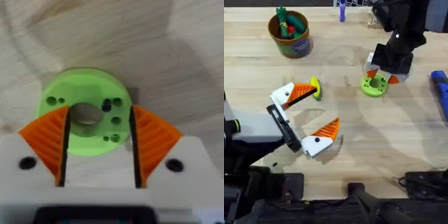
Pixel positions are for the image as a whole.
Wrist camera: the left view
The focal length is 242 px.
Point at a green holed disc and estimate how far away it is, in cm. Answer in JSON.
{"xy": [85, 85], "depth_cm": 20.4}
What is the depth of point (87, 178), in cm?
28.5
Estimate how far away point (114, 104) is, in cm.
21.2
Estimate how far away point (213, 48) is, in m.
0.20
